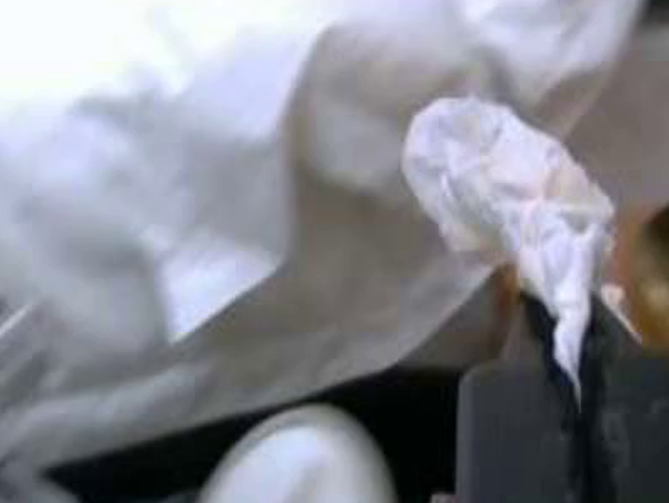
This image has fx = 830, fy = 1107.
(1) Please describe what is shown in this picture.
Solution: A crumpled white tissue-like piece tapers down to a dark grey gripper at the right, with blurred, creased white material behind it and a pale rounded object at the bottom edge.
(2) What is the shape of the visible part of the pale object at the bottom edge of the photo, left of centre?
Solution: It has a rounded, dome-like outline.
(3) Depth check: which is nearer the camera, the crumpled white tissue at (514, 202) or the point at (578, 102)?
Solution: crumpled white tissue at (514, 202)
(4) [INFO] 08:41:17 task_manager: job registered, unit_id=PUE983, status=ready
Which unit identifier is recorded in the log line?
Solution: PUE983
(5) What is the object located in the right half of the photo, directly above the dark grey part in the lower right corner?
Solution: A crumpled white tissue
